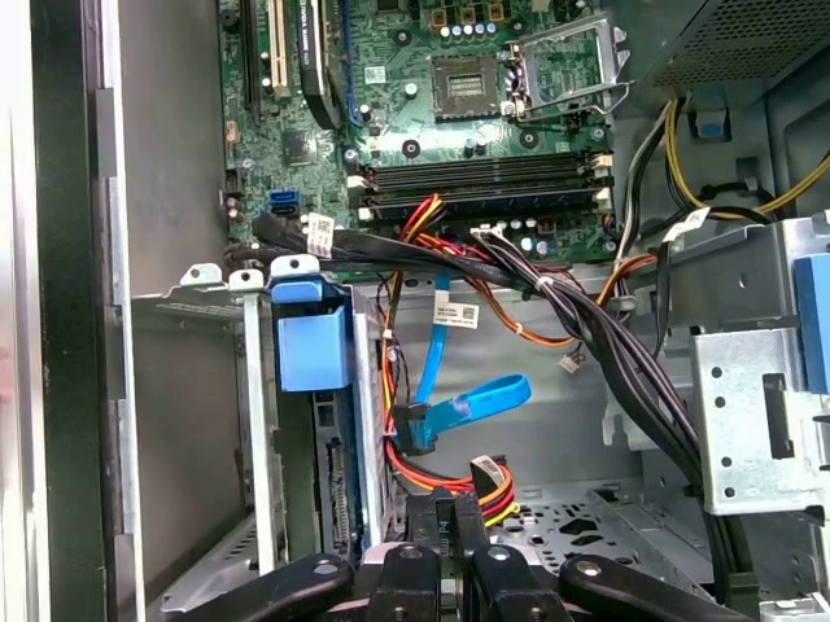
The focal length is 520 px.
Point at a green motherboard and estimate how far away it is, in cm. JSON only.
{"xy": [416, 74], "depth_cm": 32.9}
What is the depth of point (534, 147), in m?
0.324
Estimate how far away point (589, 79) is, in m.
0.318
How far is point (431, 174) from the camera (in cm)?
31.9
